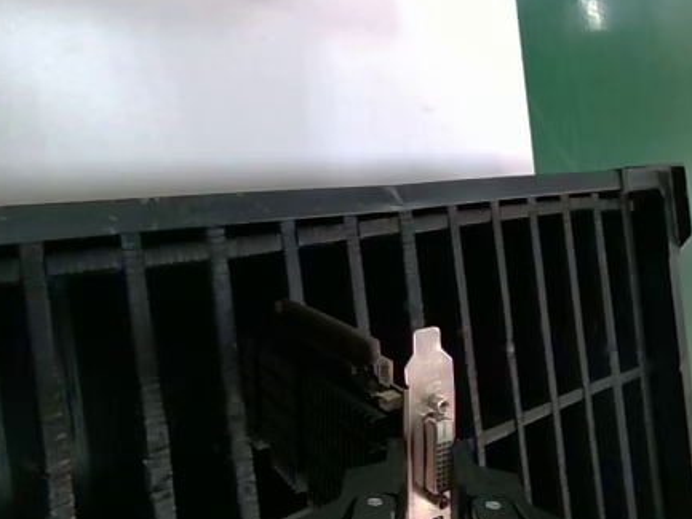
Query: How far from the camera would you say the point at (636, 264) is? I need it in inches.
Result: About 19.9 inches.
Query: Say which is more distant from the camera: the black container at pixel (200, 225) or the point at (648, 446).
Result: The point at (648, 446) is deeper.
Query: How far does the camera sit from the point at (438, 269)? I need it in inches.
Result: It's 15.7 inches away.
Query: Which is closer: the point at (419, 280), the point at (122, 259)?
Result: That's the point at (122, 259).
